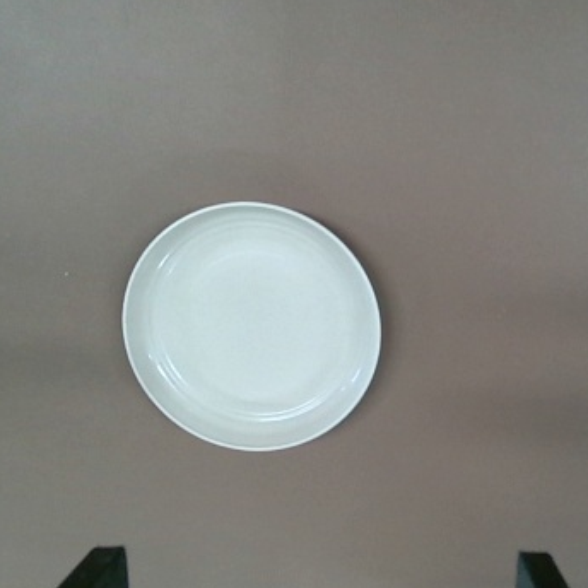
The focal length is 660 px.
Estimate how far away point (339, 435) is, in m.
0.557
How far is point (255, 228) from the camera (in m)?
0.500
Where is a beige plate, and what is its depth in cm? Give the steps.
Pixel: (252, 325)
Edges: (122, 326), (380, 326)
Apparent size = 380 - 122 = 258 px
Physical size ≈ 20.0 cm
Distance from the camera = focal length × physical size / apparent size = 660 × 20.0 / 258 = 51.2 cm
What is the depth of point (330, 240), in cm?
48.8
